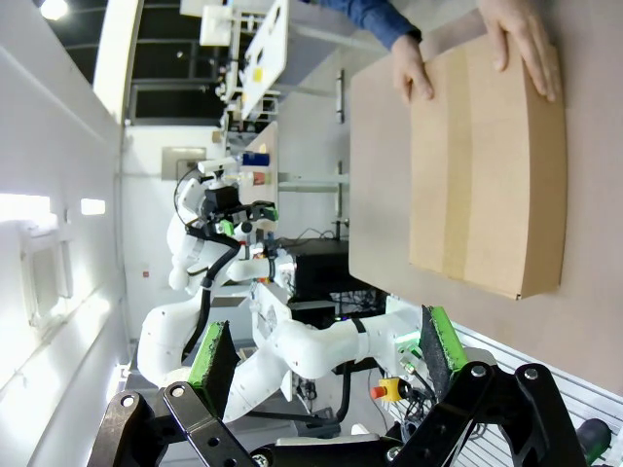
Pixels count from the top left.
Question: Which sits closer to the camera, pixel (118,199) or pixel (507,102), in this frame?
1) pixel (507,102)
2) pixel (118,199)
Answer: 1

Question: Say the depth of the box at pixel (487,165).
1) 65.7 cm
2) 27.6 cm
3) 42.6 cm
4) 17.9 cm
Answer: 3

Question: Quick one: depth of pixel (481,96)?
1) 20.1 cm
2) 9.6 cm
3) 41.9 cm
Answer: 3

Question: Depth ordering question: pixel (78,201) in front of pixel (187,92) relative to the camera?
1) Yes
2) No
Answer: 1

